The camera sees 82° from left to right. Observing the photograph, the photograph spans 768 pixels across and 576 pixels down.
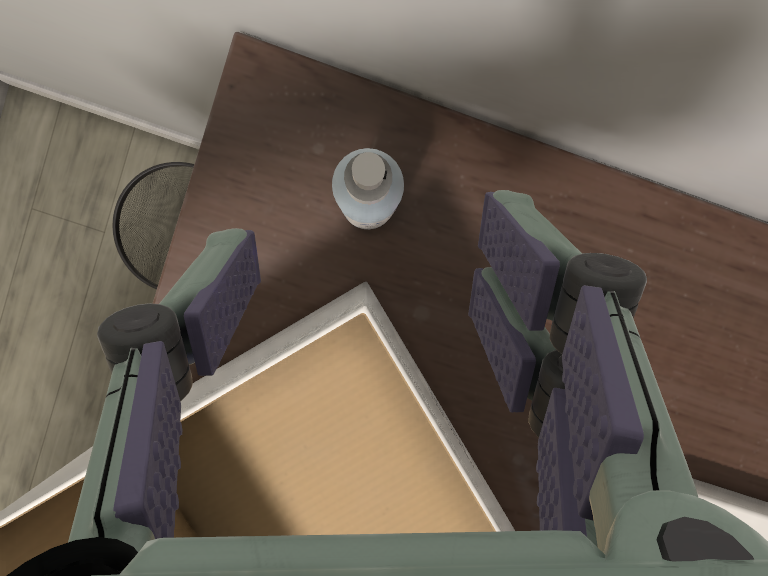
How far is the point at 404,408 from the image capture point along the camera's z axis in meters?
0.347

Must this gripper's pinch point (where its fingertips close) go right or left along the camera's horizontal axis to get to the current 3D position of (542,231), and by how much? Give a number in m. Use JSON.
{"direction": "right", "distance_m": 0.042}

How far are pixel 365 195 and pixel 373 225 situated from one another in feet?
0.217

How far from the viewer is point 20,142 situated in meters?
1.120

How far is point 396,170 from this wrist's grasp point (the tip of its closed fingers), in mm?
128

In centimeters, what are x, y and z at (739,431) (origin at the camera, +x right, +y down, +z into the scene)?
(29.3, 11.8, 36.4)

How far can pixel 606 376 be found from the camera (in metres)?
0.062

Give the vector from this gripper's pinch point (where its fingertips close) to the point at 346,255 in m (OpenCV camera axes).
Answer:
(-0.024, -0.022, 0.210)

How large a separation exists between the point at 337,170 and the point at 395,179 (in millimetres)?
32

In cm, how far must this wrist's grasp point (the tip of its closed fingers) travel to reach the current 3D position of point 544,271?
5.3

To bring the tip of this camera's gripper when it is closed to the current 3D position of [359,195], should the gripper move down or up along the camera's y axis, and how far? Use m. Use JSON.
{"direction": "up", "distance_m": 0.043}

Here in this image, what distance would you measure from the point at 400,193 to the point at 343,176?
3.3 cm

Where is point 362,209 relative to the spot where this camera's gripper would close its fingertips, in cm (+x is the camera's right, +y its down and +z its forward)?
(-0.7, -4.0, 10.9)

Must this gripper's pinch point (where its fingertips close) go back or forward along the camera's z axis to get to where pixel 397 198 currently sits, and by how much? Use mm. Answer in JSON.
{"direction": "forward", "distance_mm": 114}

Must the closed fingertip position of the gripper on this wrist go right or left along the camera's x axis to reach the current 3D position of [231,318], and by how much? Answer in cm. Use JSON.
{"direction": "left", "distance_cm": 3.6}

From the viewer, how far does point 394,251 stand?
341 millimetres

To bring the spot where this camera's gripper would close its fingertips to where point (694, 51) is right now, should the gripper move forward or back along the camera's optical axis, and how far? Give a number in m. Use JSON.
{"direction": "forward", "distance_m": 0.058}

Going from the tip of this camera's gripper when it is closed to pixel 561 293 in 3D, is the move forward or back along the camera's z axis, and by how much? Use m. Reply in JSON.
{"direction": "back", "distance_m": 0.036}

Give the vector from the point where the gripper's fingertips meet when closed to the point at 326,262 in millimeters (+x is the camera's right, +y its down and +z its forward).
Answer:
(-39, -17, 209)

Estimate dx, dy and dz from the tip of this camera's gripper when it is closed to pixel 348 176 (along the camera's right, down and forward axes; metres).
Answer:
(-0.013, -0.052, 0.088)
